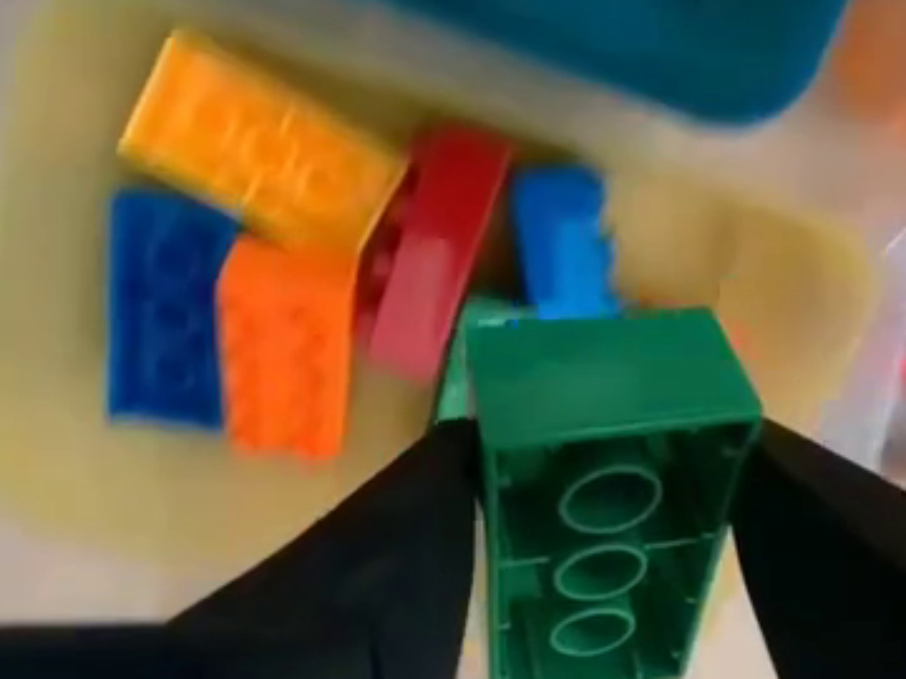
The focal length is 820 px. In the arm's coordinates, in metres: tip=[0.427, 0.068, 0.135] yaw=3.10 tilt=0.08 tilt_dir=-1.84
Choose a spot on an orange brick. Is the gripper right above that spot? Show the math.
Orange brick: at (230, 137)
Going straight down, the gripper lands at: (602, 472)
Offset right in the picture ≈ -0.081 m
Offset up in the picture ≈ 0.040 m
Picture right, in the arm's axes = (cos(yaw), sin(yaw)) = (cos(3.10), sin(3.10)) = (-0.999, 0.042)
Picture up, in the arm's axes = (-sin(yaw), cos(yaw)) = (-0.042, -0.999)
Move = offset right × picture right + offset up × picture up = -0.081 × (-0.999, 0.042) + 0.040 × (-0.042, -0.999) = (0.079, -0.043) m
Target = tip + move = (0.427, 0.068) + (0.079, -0.043) = (0.506, 0.025) m
Distance to move = √(0.079² + (-0.043)²) = 0.090 m
Lined up (within 0.02 m)? 0.090 ≥ 0.02, so no
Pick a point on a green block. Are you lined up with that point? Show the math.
Green block: at (622, 413)
Going straight down, the gripper lands at: (602, 472)
Offset right in the picture ≈ 0.000 m
Offset up in the picture ≈ 0.014 m
Picture right, in the arm's axes = (cos(yaw), sin(yaw)) = (cos(3.10), sin(3.10)) = (-0.999, 0.042)
Picture up, in the arm's axes = (-sin(yaw), cos(yaw)) = (-0.042, -0.999)
Move = offset right × picture right + offset up × picture up = 0.000 × (-0.999, 0.042) + 0.014 × (-0.042, -0.999) = (-0.001, -0.014) m
Target = tip + move = (0.427, 0.068) + (-0.001, -0.014) = (0.426, 0.054) m
Distance to move = √((-0.001)² + (-0.014)²) = 0.014 m
Lined up (within 0.02 m)? 0.014 < 0.02, so yes
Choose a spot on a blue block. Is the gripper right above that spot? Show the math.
Blue block: at (174, 237)
Going straight down, the gripper lands at: (602, 472)
Offset right in the picture ≈ -0.099 m
Offset up in the picture ≈ 0.015 m
Picture right, in the arm's axes = (cos(yaw), sin(yaw)) = (cos(3.10), sin(3.10)) = (-0.999, 0.042)
Picture up, in the arm's axes = (-sin(yaw), cos(yaw)) = (-0.042, -0.999)
Move = offset right × picture right + offset up × picture up = -0.099 × (-0.999, 0.042) + 0.015 × (-0.042, -0.999) = (0.098, -0.019) m
Target = tip + move = (0.427, 0.068) + (0.098, -0.019) = (0.525, 0.049) m
Distance to move = √(0.098² + (-0.019)²) = 0.100 m
Lined up (within 0.02 m)? 0.100 ≥ 0.02, so no
